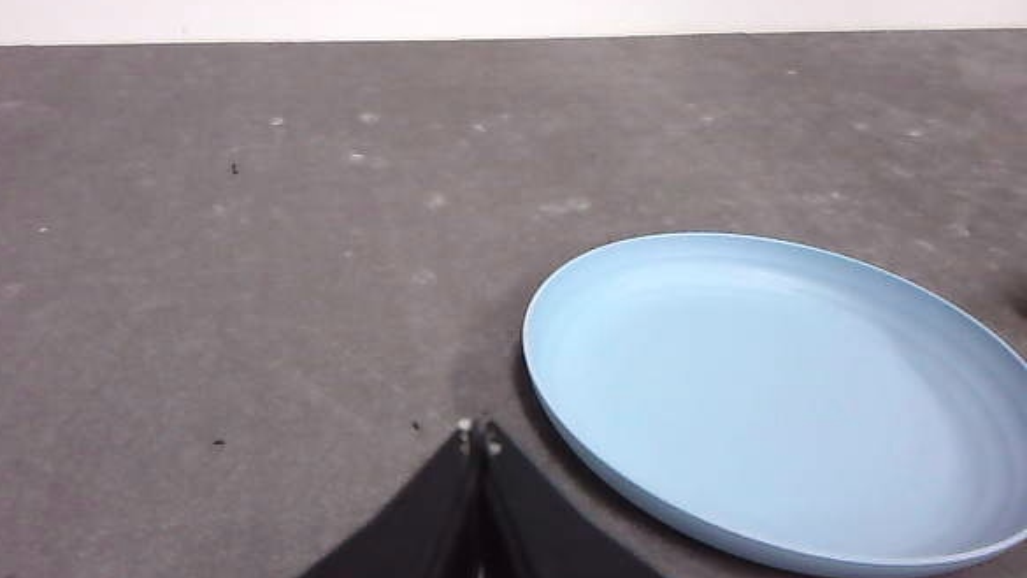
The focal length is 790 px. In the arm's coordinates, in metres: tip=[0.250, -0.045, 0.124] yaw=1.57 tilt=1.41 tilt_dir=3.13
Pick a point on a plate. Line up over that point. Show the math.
Plate: pixel (790, 394)
Spot straight below the gripper: below the image
Offset right in the image: about 0.135 m
Offset up in the image: about 0.164 m
Image right, in the arm's axes = (cos(yaw), sin(yaw)) = (cos(1.57), sin(1.57)) = (0.001, 1.000)
Image up, in the arm's axes = (-sin(yaw), cos(yaw)) = (-1.000, 0.001)
Move = offset right * image right + offset up * image up = 0.135 * (0.001, 1.000) + 0.164 * (-1.000, 0.001) = (-0.164, 0.135) m
New position = tip + move = (0.250, -0.045) + (-0.164, 0.135) = (0.086, 0.090) m
Distance to move = sqrt((-0.164)^2 + 0.135^2) = 0.212 m
Lined up to begin with (within 0.02 m)? 0.212 >= 0.02, so no
